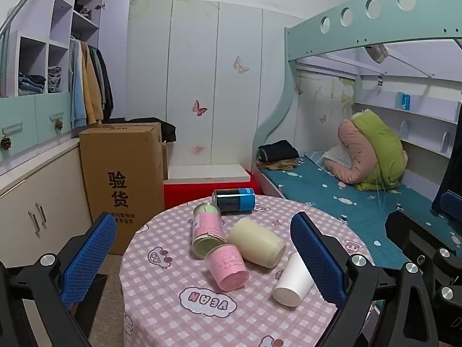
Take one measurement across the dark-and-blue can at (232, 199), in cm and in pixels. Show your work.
True span ≈ 7.3 cm
Edges: (232, 188), (234, 214)
Apparent span = √((234 - 232)² + (214 - 188)²) = 26 px
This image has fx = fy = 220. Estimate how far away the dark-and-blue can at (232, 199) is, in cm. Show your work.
Distance from the camera = focal length · true span / apparent span = 220 · 7.3 / 26 = 61.8 cm
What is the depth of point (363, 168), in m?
1.27
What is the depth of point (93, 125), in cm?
131.6
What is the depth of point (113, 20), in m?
1.46
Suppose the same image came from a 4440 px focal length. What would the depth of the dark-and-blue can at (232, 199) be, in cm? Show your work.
Distance from the camera = focal length · true span / apparent span = 4440 · 7.3 / 26 = 1246.6 cm
